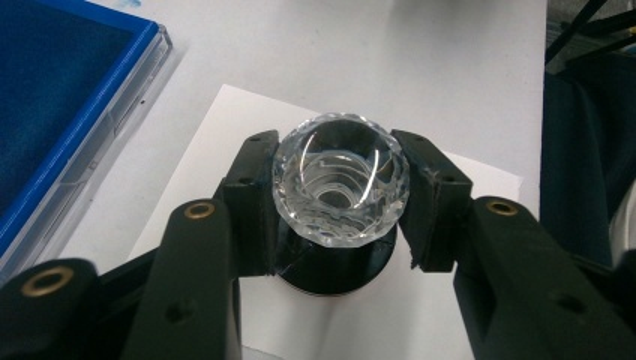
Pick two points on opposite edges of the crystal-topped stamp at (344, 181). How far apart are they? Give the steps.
Physical span ≈ 3.7 cm
Edge pixels: (272, 181), (408, 181)
Span in pixels = 408 − 272 = 136 px
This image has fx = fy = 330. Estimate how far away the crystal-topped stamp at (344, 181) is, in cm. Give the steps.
Distance = focal length × physical span / span in pixels = 330 × 3.7 / 136 = 9.0 cm
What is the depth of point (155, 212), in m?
0.137
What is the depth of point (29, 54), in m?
0.143
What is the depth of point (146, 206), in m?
0.137
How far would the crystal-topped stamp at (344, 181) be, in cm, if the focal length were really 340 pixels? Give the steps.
Distance = focal length × physical span / span in pixels = 340 × 3.7 / 136 = 9.2 cm
